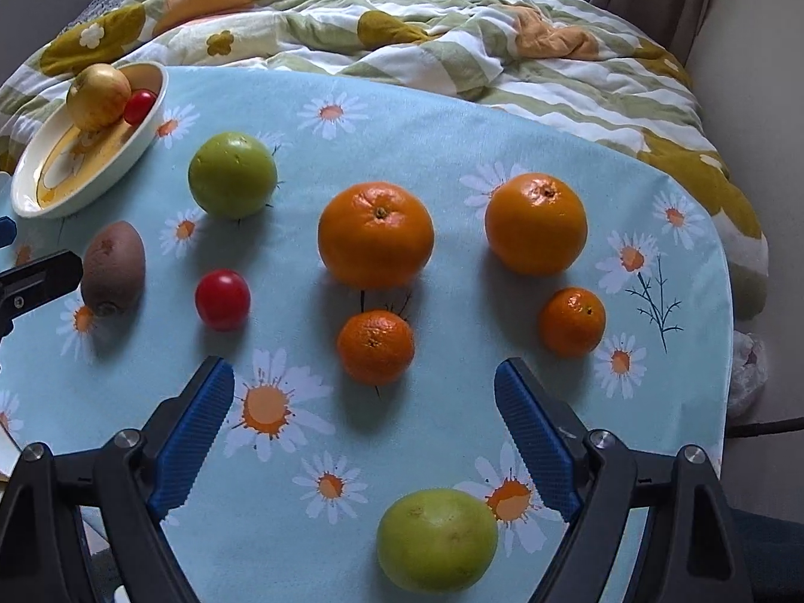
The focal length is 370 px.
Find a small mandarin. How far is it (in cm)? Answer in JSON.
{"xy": [374, 346], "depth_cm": 15.9}
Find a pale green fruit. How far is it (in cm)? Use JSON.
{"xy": [437, 540], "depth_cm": 10.6}
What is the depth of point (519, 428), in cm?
9.2
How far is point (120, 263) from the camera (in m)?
0.188
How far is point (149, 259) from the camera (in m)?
0.223
